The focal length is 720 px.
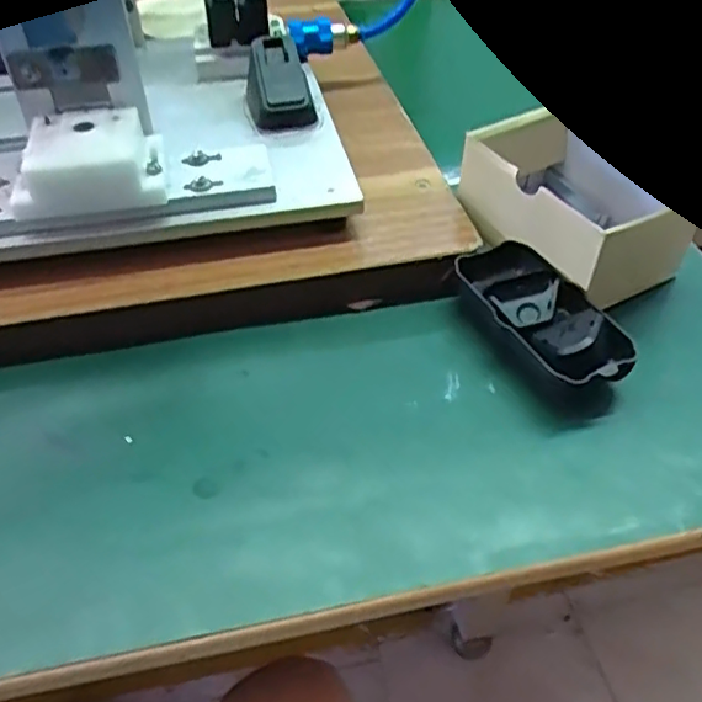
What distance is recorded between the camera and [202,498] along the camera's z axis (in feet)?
1.121

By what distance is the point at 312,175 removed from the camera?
43.7cm

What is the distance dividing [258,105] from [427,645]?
805mm

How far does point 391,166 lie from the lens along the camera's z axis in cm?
48.1

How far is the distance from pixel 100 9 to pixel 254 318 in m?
0.188

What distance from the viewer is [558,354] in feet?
1.217

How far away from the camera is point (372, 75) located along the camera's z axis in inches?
23.61

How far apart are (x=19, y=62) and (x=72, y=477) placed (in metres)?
0.232

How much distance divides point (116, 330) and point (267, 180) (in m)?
0.123

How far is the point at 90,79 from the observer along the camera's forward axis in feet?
1.333

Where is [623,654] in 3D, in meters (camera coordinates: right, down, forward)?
(0.388, 0.432, 1.023)

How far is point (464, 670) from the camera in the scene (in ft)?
3.311

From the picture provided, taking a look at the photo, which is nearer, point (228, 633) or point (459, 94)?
point (228, 633)

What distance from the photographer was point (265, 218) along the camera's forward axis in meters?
0.418

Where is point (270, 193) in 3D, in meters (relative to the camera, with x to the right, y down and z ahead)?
(-0.047, -0.092, 0.420)

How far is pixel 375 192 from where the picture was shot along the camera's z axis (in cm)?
45.7

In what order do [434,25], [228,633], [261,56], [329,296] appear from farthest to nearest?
[434,25] > [261,56] > [329,296] > [228,633]

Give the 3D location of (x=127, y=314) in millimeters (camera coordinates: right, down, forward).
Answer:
(-125, -20, 402)

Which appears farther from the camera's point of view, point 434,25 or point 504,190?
point 434,25

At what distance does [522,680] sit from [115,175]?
2.991 ft

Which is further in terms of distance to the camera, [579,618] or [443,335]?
[579,618]

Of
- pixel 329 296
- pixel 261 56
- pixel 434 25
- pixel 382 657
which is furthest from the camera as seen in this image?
pixel 382 657

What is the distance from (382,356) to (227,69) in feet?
0.929
